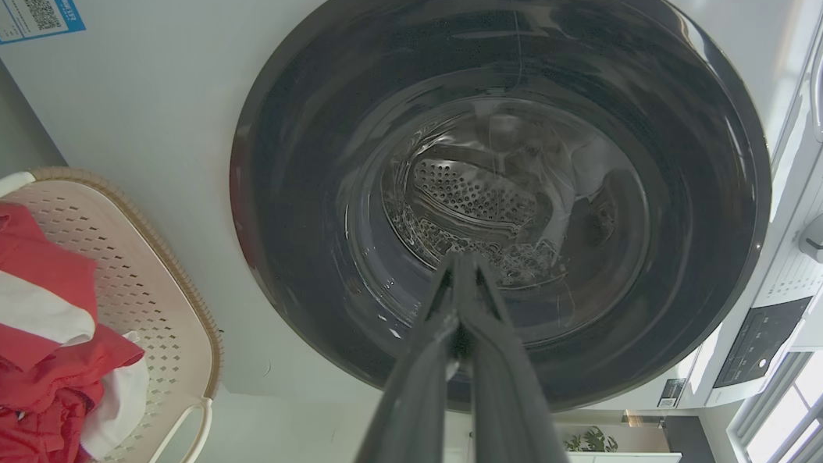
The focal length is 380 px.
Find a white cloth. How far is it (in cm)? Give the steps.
Location: (114, 418)
Edges: (101, 400), (141, 418)
Size in the image = sqrt((141 - 101)^2 + (418 - 400)^2) = 44 px
Actual size ≈ 4.6 cm
Distance = focal length * actual size / size in the image = 380 * 4.6 / 44 = 39.7 cm
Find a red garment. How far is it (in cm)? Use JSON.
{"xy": [51, 321], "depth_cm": 31.0}
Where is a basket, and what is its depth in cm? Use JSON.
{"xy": [86, 215], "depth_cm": 33.1}
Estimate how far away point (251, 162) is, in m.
0.327
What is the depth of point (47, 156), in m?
0.390
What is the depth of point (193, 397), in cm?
44.0
